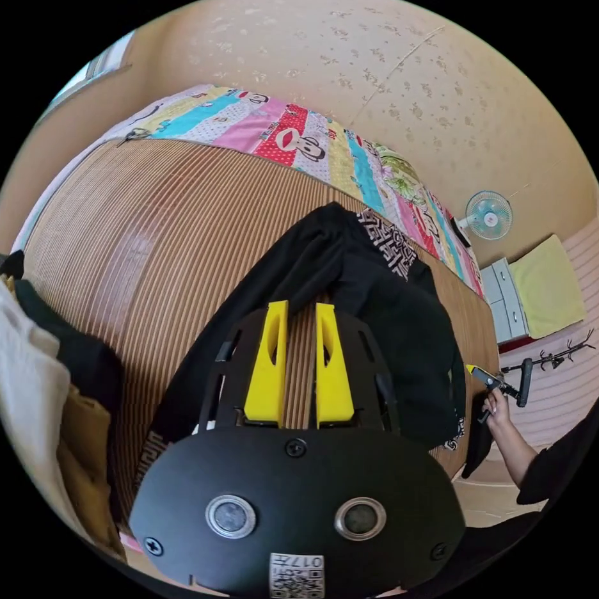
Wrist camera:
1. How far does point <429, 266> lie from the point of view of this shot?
approximately 51.5 centimeters
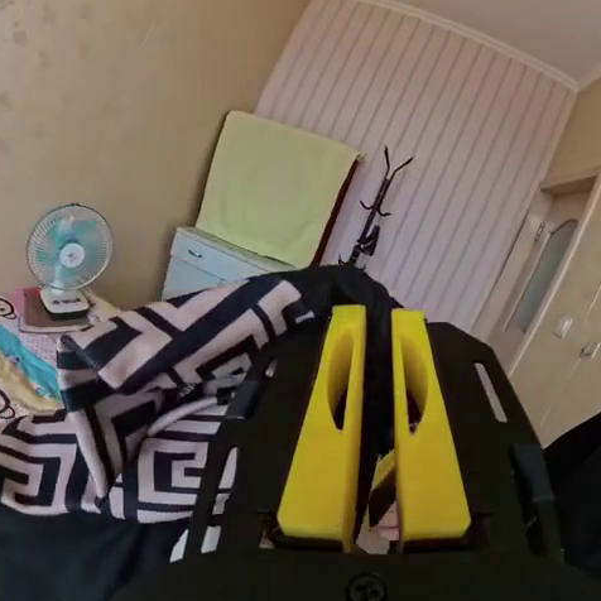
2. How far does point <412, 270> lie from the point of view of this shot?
approximately 258.8 centimeters
